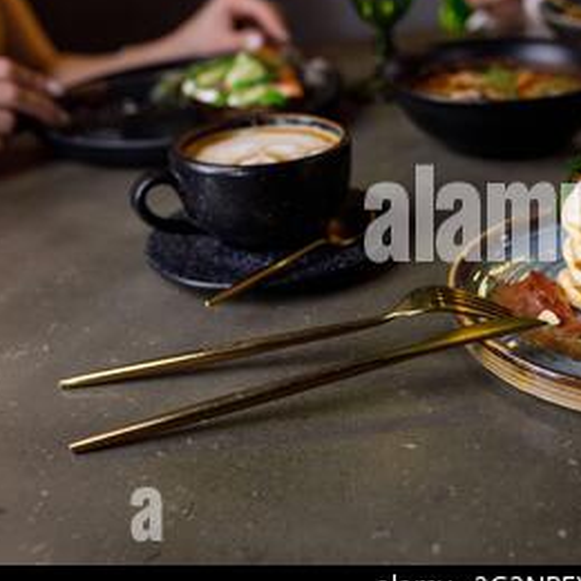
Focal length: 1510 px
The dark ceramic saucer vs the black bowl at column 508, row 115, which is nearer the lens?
the dark ceramic saucer
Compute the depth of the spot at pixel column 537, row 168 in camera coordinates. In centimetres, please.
111.1 centimeters
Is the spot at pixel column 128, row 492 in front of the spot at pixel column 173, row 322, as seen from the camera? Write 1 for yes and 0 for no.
1
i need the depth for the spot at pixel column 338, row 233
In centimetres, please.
94.8 centimeters
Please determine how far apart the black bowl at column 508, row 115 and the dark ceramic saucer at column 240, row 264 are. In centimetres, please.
24.9 centimeters
